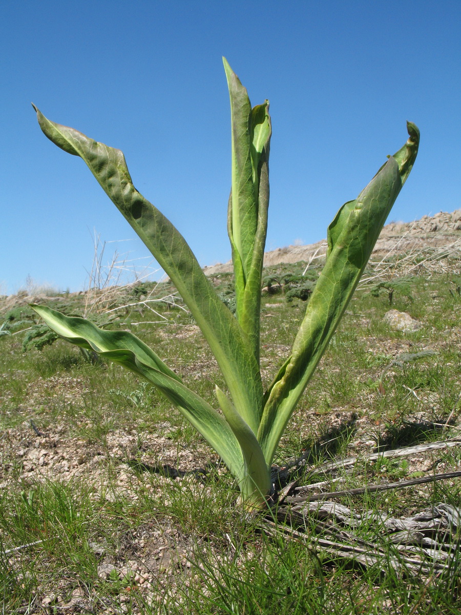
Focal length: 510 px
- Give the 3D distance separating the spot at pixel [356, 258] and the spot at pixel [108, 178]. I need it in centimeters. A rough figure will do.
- Roughly 25 centimeters
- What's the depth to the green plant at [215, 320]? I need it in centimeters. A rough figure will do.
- Roughly 50 centimeters
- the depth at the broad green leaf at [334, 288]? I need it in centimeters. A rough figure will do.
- Roughly 49 centimeters
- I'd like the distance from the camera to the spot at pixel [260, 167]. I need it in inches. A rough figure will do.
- Roughly 22 inches
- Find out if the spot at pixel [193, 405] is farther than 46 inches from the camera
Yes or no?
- No
